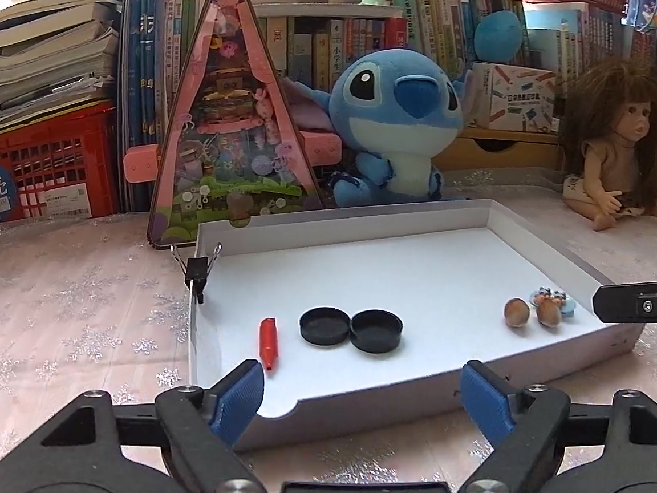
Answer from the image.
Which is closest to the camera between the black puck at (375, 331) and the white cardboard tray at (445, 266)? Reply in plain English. Weighing the black puck at (375, 331) against the white cardboard tray at (445, 266) for camera distance, the nearer is the black puck.
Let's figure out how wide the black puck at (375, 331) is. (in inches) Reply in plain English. From the image, the width of the black puck at (375, 331) is estimated at 1.3 in.
